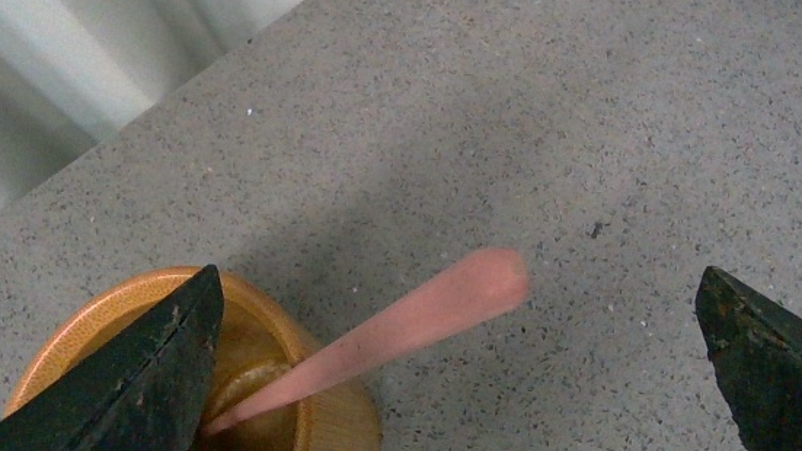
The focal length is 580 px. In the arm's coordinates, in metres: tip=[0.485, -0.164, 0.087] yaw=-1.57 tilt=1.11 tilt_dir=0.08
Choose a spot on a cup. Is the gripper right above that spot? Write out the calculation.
Cup: at (313, 445)
Where the gripper would land: (480, 428)
Gap right in the picture ≈ -0.038 m
Gap up in the picture ≈ -0.020 m
Picture right, in the arm's axes = (cos(yaw), sin(yaw)) = (cos(-1.57), sin(-1.57)) = (0.001, -1.000)
Picture up, in the arm's axes = (-sin(yaw), cos(yaw)) = (1.000, 0.001)
Move = gap right * picture right + gap up * picture up = -0.038 * (0.001, -1.000) + (-0.020) * (1.000, 0.001) = (-0.020, 0.038) m
New position = tip + move = (0.485, -0.164) + (-0.020, 0.038) = (0.465, -0.126) m
Distance to move = sqrt((-0.020)^2 + 0.038^2) = 0.043 m
Lined up (within 0.02 m)? 0.043 >= 0.02, so no
